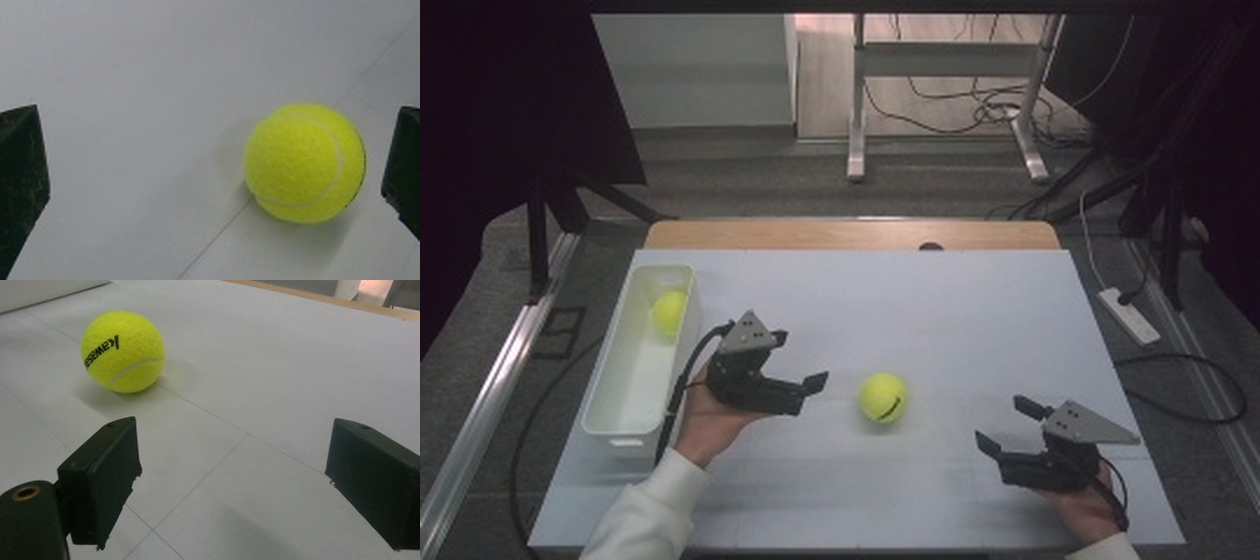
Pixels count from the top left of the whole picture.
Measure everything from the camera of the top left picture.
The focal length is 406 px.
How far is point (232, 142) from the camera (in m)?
0.269
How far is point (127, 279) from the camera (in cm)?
20.3
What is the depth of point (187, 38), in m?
0.333
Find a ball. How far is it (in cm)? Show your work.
Location: (303, 163)
Edges: (243, 163), (364, 163)
Span in pixels = 364 - 243 = 121 px
Real span ≈ 6.1 cm
Distance = focal length * real span / span in pixels = 406 * 6.1 / 121 = 20.5 cm
